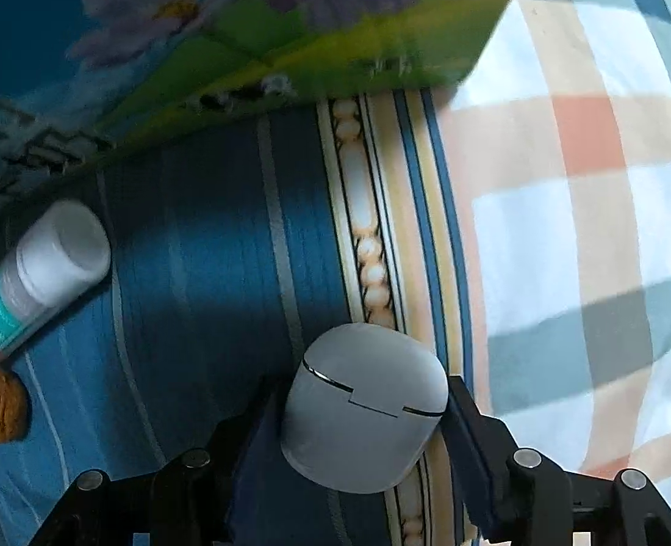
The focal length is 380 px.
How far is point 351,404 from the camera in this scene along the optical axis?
0.335ft

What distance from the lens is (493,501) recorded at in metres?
0.061

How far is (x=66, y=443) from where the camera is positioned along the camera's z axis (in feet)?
0.430

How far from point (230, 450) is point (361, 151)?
0.094 metres

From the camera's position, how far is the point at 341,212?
0.384 feet

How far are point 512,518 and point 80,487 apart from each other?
92 millimetres

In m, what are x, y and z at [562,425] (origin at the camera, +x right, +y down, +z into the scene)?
(0.082, 0.056, 0.112)

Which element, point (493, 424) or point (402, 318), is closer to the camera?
point (493, 424)

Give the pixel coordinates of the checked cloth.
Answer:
[637,240]

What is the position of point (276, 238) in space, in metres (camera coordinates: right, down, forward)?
(-0.019, -0.011, 0.119)

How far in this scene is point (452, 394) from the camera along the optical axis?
103 millimetres

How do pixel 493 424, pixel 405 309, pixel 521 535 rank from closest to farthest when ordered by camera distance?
pixel 521 535 < pixel 493 424 < pixel 405 309

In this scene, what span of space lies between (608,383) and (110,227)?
19.6 centimetres

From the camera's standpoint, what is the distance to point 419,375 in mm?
102

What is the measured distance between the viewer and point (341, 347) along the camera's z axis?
0.105 m

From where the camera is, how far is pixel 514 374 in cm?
11.4

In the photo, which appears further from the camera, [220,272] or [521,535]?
[220,272]
